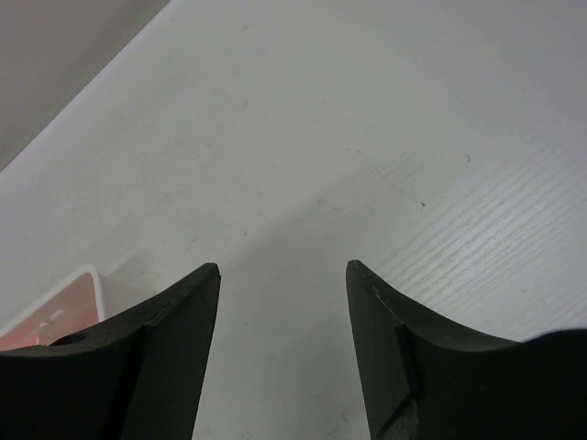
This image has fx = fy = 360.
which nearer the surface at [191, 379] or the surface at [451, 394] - The surface at [451, 394]
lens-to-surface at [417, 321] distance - 8.3 cm
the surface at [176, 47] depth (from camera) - 38.5 cm
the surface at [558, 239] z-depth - 18.0 cm
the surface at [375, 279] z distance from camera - 11.8 cm
